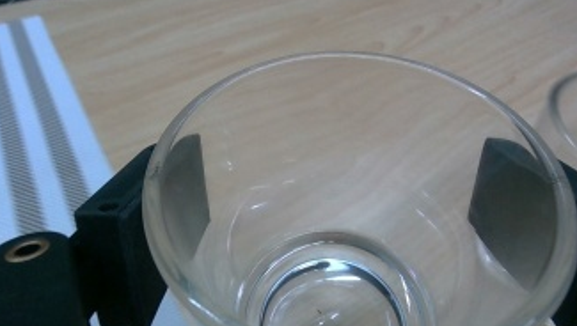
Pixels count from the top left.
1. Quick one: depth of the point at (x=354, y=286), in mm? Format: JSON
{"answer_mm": 134}
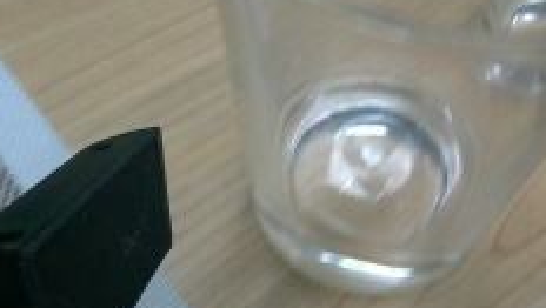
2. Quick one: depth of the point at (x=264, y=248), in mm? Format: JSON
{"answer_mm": 132}
